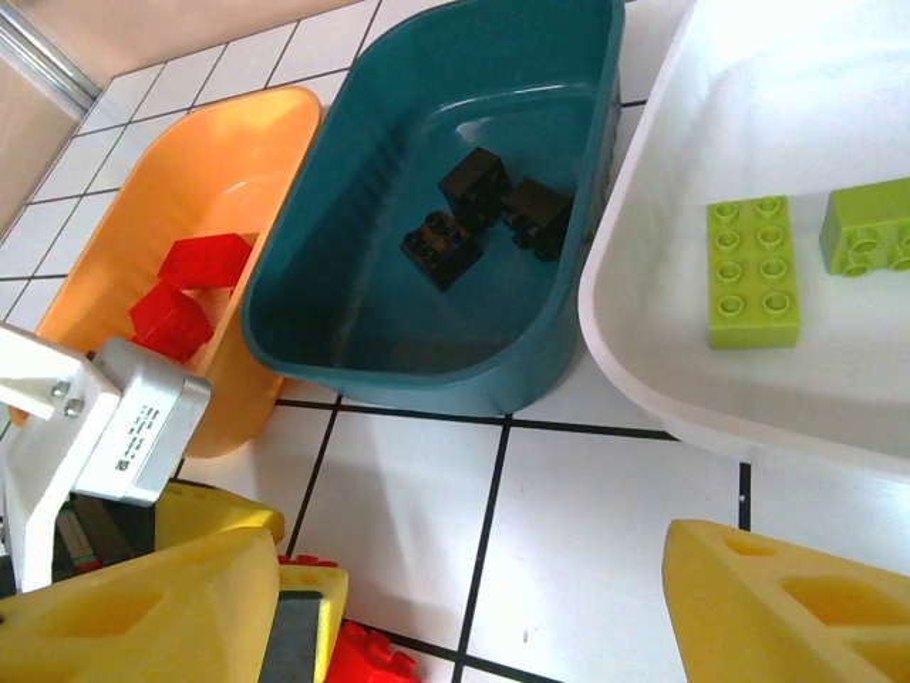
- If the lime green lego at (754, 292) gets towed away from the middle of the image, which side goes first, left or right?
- Right
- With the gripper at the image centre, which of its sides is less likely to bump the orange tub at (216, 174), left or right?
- Right
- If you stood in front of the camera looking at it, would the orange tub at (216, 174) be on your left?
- No
